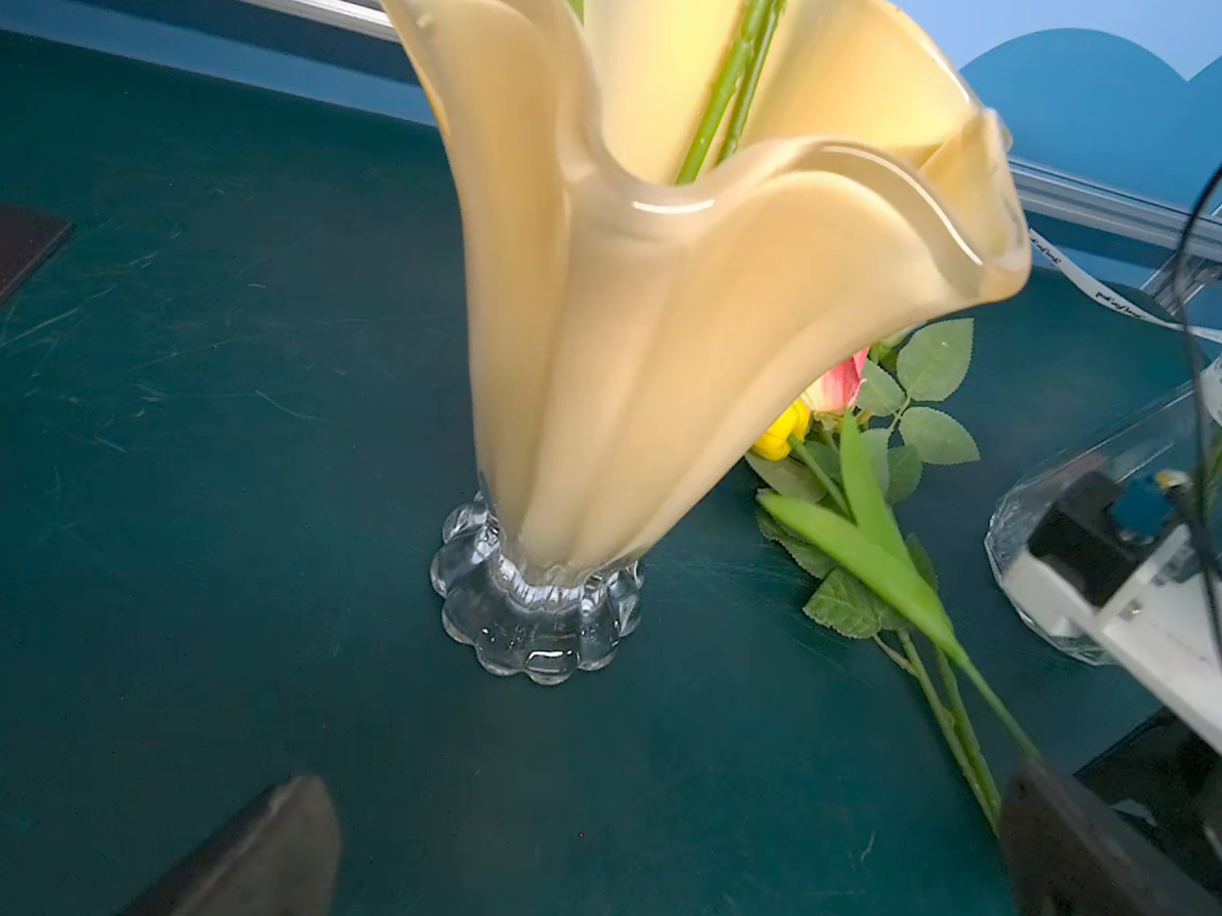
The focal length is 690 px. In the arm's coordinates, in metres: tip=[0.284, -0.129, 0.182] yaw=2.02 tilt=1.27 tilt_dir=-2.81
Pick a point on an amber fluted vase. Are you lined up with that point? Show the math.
Amber fluted vase: pixel (666, 302)
Where the gripper would land if lowered vertically: below the picture
Offset right in the picture ~ -0.008 m
Offset up in the picture ~ 0.071 m
Picture right, in the arm's axes = (cos(yaw), sin(yaw)) = (cos(2.02), sin(2.02)) = (-0.434, 0.901)
Picture up, in the arm's axes = (-sin(yaw), cos(yaw)) = (-0.901, -0.434)
Move = offset right * picture right + offset up * picture up = -0.008 * (-0.434, 0.901) + 0.071 * (-0.901, -0.434) = (-0.060, -0.038) m
Target = tip + move = (0.284, -0.129) + (-0.060, -0.038) = (0.224, -0.167) m
Distance to move = sqrt((-0.060)**2 + (-0.038)**2) = 0.071 m
Lined up (within 0.02 m)? 0.071 >= 0.02, so no
